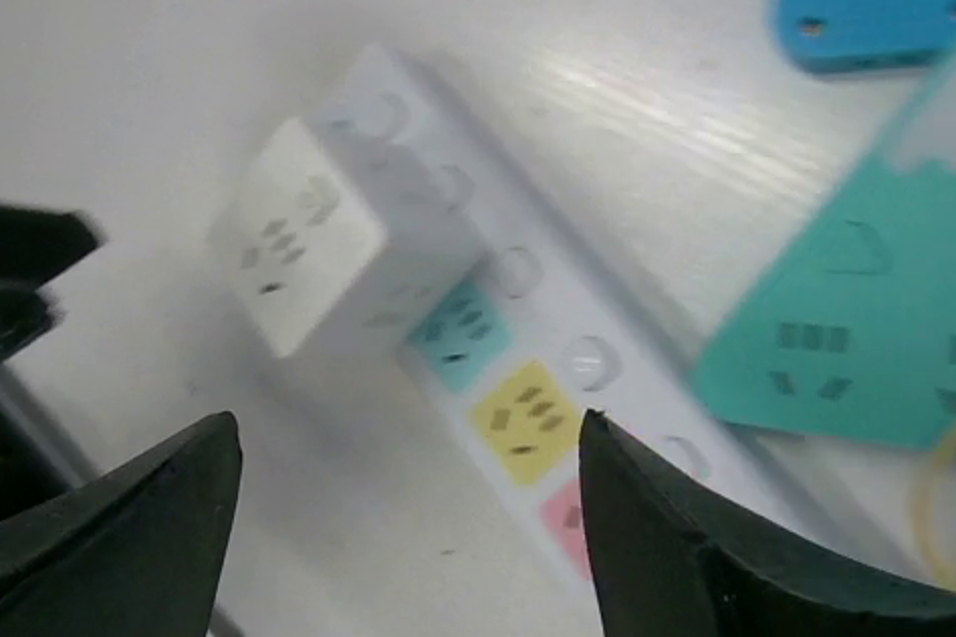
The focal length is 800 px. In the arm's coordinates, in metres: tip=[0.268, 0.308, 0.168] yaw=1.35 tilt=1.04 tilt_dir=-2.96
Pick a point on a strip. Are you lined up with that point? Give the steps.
Strip: at (579, 390)
Where the gripper would land if lowered straight down: (638, 406)
Gap right in the image ≈ -0.020 m
Gap up in the image ≈ 0.005 m
Image right, in the arm's axes = (cos(yaw), sin(yaw)) = (cos(1.35), sin(1.35)) = (0.219, 0.976)
Image up, in the arm's axes = (-sin(yaw), cos(yaw)) = (-0.976, 0.219)
Move = gap right × image right + gap up × image up = -0.020 × (0.219, 0.976) + 0.005 × (-0.976, 0.219) = (-0.009, -0.018) m
Target = tip + move = (0.268, 0.308) + (-0.009, -0.018) = (0.259, 0.290) m
Length of the move = √((-0.009)² + (-0.018)²) = 0.02012 m
Lined up (within 0.02 m)? 0.02012 ≥ 0.02, so no
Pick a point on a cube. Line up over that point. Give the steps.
Cube: at (307, 238)
Where the gripper would land if lowered straight down: (638, 406)
Gap right in the image ≈ -0.085 m
Gap up in the image ≈ 0.053 m
Image right, in the arm's axes = (cos(yaw), sin(yaw)) = (cos(1.35), sin(1.35)) = (0.219, 0.976)
Image up, in the arm's axes = (-sin(yaw), cos(yaw)) = (-0.976, 0.219)
Move = gap right × image right + gap up × image up = -0.085 × (0.219, 0.976) + 0.053 × (-0.976, 0.219) = (-0.070, -0.071) m
Target = tip + move = (0.268, 0.308) + (-0.070, -0.071) = (0.198, 0.237) m
Length of the move = √((-0.070)² + (-0.071)²) = 0.100 m
Lined up already (within 0.02 m)? 0.100 ≥ 0.02, so no
